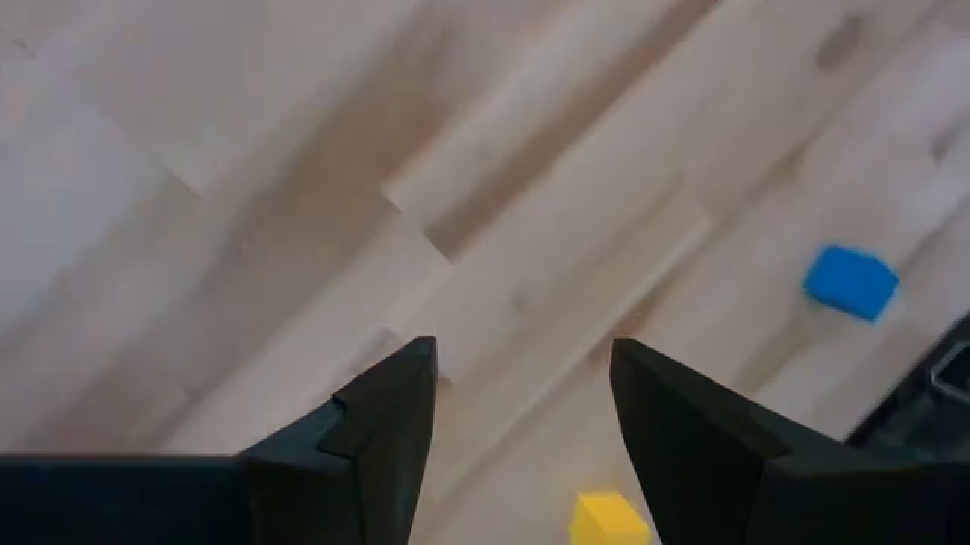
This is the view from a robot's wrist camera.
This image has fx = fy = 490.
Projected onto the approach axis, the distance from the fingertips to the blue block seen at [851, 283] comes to 161 mm.
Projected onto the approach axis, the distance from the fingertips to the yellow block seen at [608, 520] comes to 116 mm.
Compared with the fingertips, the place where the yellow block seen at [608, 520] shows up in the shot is lower.
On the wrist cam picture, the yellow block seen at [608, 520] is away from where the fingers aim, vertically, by 168 mm down.
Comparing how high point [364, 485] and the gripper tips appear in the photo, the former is lower.
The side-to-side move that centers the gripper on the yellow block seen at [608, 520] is 57 mm to the right.
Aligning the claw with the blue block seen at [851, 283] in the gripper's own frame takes 194 mm to the right and 42 mm down.
